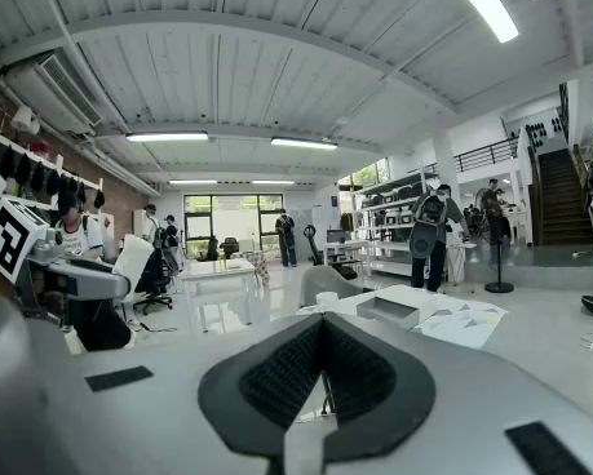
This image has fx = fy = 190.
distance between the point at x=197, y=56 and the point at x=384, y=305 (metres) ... 2.73
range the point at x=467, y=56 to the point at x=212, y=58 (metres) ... 2.91
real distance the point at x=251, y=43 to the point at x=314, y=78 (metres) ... 0.88
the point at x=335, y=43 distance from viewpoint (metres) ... 1.36
